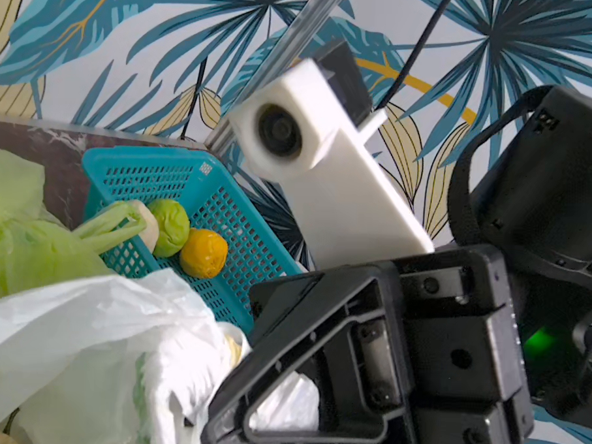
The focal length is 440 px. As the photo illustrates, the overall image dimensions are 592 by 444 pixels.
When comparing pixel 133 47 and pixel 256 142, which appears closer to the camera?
pixel 256 142

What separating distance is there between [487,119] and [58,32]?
64.6 cm

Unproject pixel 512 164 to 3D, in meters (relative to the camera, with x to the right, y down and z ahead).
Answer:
(0.089, -0.021, 0.214)

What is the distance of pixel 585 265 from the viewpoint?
212 millimetres

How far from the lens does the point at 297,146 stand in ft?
0.55

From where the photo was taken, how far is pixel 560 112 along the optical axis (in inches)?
7.79

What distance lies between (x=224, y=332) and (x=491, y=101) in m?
0.74

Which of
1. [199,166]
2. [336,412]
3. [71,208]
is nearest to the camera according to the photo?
[336,412]

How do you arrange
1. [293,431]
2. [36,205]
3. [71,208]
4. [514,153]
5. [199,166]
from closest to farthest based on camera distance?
[293,431], [514,153], [36,205], [71,208], [199,166]

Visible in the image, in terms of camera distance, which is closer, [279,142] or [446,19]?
[279,142]

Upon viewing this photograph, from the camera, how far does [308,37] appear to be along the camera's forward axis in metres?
0.91

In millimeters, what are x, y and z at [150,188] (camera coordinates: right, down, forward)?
(-193, -40, 558)

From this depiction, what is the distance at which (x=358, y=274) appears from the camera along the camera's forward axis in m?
0.16

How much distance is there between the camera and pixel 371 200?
0.580 ft

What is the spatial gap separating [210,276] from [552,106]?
18.42 inches

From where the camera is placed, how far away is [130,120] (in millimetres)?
754

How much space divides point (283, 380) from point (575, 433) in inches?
31.11

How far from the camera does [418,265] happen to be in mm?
171

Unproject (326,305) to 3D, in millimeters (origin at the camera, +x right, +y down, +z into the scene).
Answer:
(9, 27, 150)

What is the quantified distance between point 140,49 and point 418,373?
644 mm

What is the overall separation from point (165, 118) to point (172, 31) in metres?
0.17

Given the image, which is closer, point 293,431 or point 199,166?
point 293,431

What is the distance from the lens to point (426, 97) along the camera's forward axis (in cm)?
82.4
